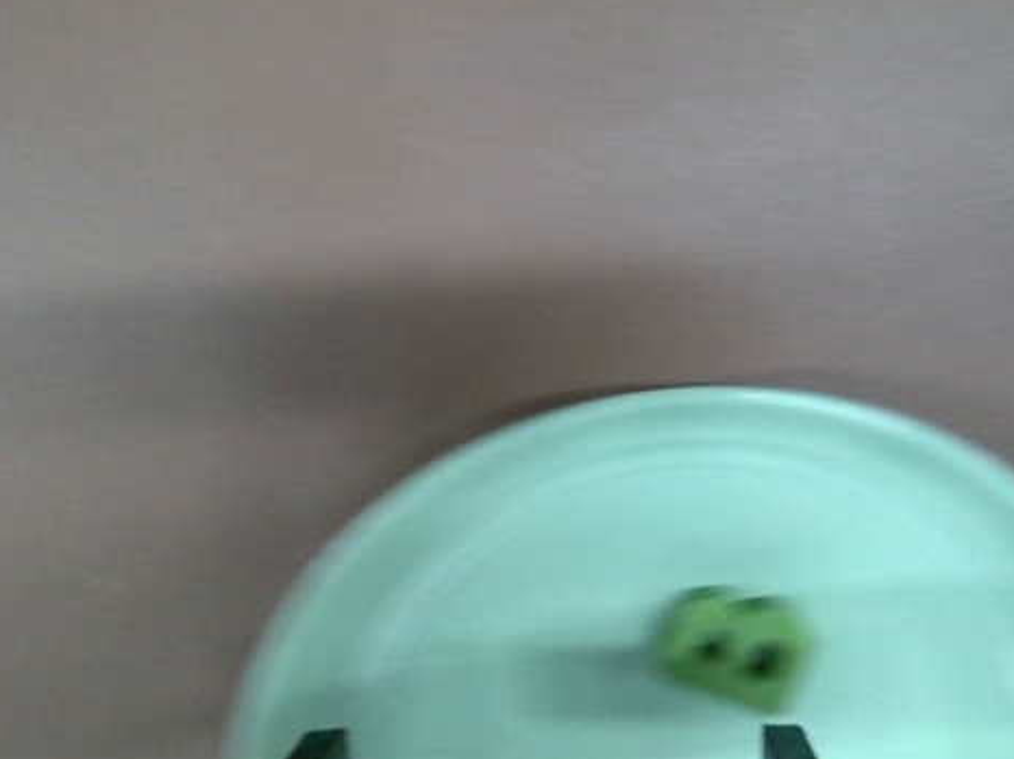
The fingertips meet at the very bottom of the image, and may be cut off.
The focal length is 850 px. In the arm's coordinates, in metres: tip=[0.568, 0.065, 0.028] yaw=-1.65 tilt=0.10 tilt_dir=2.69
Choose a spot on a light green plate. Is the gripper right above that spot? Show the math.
Light green plate: pixel (988, 699)
Spot straight below the gripper: (566, 683)
Error right in the image ~ 0.096 m
Error up in the image ~ -0.003 m
Image right, in the arm's axes = (cos(yaw), sin(yaw)) = (cos(-1.65), sin(-1.65)) = (-0.079, -0.997)
Image up, in the arm's axes = (-sin(yaw), cos(yaw)) = (0.997, -0.079)
Move = error right * image right + error up * image up = 0.096 * (-0.079, -0.997) + (-0.003) * (0.997, -0.079) = (-0.011, -0.095) m
New position = tip + move = (0.568, 0.065) + (-0.011, -0.095) = (0.557, -0.030) m
Distance to move = sqrt((-0.011)**2 + (-0.095)**2) = 0.096 m
Lined up (within 0.02 m)? 0.096 >= 0.02, so no
